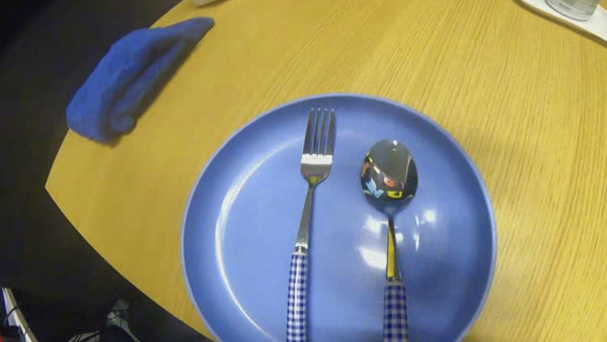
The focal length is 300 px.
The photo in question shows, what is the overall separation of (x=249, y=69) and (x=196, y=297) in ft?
0.688

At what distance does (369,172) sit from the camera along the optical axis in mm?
158

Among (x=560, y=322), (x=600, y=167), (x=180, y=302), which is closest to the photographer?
(x=560, y=322)

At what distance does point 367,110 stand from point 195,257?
146 mm

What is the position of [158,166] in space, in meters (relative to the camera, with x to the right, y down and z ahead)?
(-0.134, -0.012, 0.248)

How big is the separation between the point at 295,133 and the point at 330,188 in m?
0.048

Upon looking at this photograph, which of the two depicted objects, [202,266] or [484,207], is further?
[202,266]

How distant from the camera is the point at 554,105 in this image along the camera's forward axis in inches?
6.23

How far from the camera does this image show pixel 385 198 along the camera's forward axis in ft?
0.500

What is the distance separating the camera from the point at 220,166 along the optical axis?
0.188 m

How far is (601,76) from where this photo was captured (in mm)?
150

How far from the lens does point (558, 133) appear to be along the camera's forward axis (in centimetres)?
15.0

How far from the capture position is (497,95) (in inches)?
6.89

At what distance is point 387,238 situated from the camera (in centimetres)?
15.5

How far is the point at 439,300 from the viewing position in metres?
0.130

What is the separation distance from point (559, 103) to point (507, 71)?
0.050 meters

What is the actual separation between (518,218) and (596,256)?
6.8 centimetres

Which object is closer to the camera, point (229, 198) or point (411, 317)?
point (411, 317)

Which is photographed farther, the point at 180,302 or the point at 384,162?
the point at 180,302

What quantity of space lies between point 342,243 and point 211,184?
0.094 metres

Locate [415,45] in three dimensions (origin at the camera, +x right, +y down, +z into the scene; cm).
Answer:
(8.0, -12.3, 21.2)

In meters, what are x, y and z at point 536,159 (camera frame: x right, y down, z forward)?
(0.147, -0.016, 0.150)

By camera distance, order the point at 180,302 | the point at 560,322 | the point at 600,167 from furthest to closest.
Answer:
the point at 180,302 > the point at 600,167 > the point at 560,322
